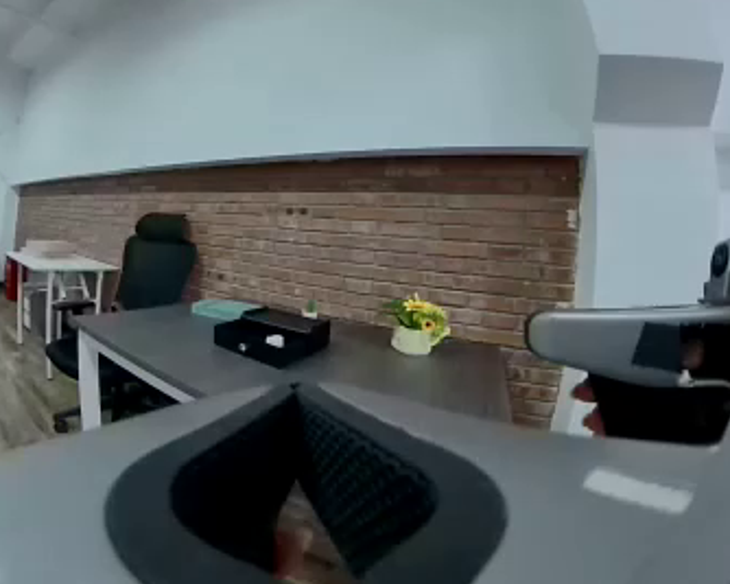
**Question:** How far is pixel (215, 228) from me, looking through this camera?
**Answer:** I'd say 1602 millimeters.

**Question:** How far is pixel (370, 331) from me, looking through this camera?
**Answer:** I'd say 1276 millimeters.

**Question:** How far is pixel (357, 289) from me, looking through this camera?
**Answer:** I'd say 1374 millimeters.

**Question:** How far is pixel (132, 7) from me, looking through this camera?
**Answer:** I'd say 1612 millimeters.

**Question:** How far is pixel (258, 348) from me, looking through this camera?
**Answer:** I'd say 824 millimeters.

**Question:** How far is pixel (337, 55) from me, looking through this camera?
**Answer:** I'd say 1153 millimeters.

